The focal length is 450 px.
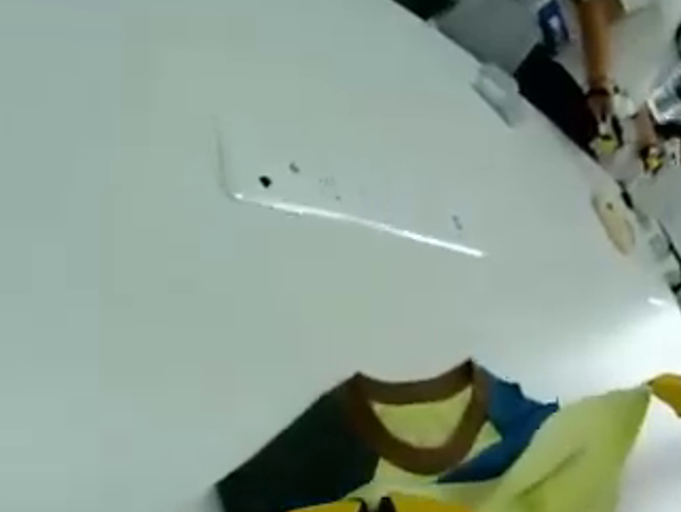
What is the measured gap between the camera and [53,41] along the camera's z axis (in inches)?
9.70

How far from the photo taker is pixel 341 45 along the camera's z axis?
1.709ft

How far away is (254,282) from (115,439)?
122 millimetres

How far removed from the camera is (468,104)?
72.3 cm

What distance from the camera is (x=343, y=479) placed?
218mm

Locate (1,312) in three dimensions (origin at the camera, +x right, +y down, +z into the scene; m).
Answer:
(-0.154, 0.021, 0.159)

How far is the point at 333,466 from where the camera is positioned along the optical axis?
0.219m

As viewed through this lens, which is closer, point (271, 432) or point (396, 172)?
point (271, 432)

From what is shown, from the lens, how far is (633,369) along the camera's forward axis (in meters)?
0.646

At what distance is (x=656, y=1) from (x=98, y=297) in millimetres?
1537

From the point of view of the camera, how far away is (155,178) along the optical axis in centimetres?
25.1

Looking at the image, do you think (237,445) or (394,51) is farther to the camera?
(394,51)

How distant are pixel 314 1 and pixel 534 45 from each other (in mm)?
1793

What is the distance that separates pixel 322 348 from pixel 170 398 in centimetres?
10.2

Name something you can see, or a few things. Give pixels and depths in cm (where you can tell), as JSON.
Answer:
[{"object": "yellow garment", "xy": [561, 464]}, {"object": "tabletop", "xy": [9, 210], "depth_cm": 18.2}]

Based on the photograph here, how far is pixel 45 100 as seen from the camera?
0.732 ft

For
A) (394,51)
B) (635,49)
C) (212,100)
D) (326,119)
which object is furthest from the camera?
(635,49)

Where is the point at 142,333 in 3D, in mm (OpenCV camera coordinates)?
(-96, 35, 200)
